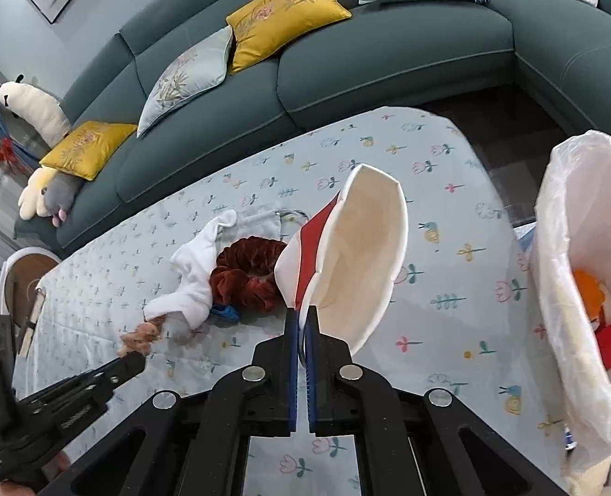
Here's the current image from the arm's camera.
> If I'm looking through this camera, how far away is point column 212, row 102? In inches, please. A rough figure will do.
Around 29 inches
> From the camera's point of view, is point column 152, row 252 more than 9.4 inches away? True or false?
True
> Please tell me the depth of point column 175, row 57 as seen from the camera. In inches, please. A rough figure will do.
Around 39 inches
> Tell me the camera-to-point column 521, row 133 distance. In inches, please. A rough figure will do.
Around 27 inches
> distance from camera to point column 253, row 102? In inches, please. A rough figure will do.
Around 27 inches
